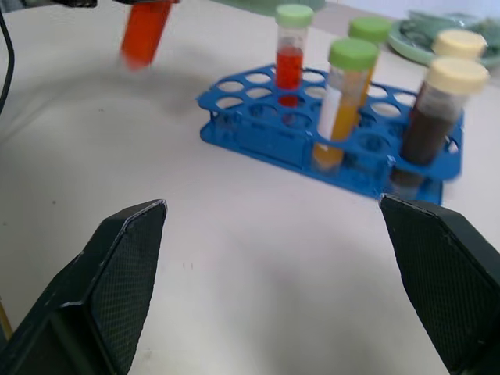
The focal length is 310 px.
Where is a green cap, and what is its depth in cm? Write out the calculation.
Pixel: (351, 54)
Edge pixels: (329, 51), (377, 57)
Size in pixels = sqrt((377 - 329)^2 + (57 - 51)^2) = 48 px
True size ≈ 3.3 cm
Depth = focal length * true size / size in pixels = 310 * 3.3 / 48 = 21.3 cm
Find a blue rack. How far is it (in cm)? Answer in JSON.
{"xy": [248, 124], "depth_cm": 28.6}
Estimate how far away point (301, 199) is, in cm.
26.7
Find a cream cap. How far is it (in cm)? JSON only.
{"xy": [455, 76], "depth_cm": 19.6}
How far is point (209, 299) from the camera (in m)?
0.197
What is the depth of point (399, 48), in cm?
48.3
